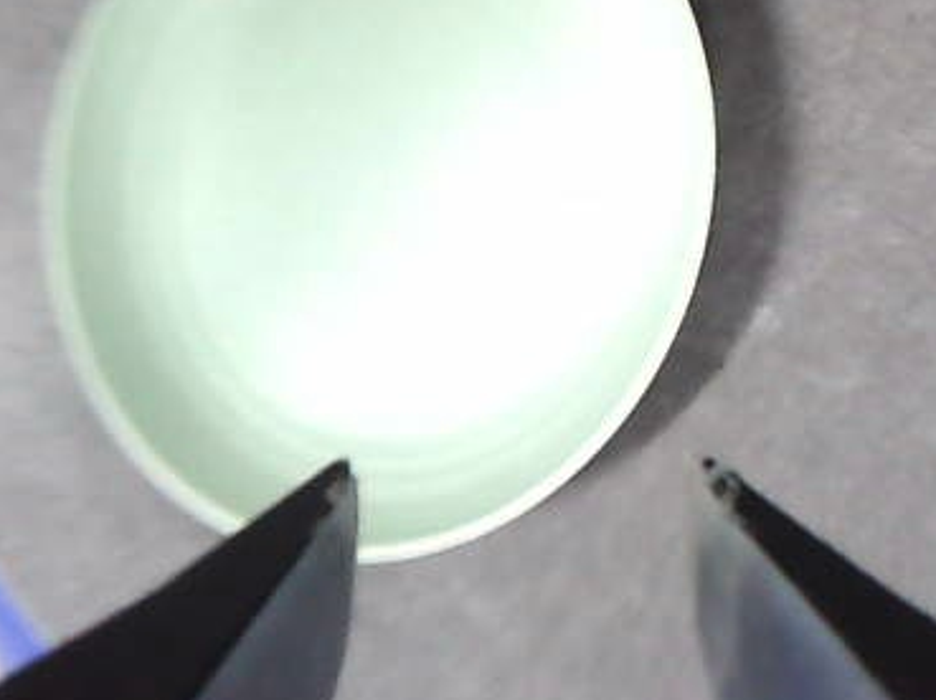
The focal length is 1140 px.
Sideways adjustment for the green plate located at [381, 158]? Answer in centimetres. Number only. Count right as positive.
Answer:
-4.4
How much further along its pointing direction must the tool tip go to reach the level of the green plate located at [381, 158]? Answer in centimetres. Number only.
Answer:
19.7
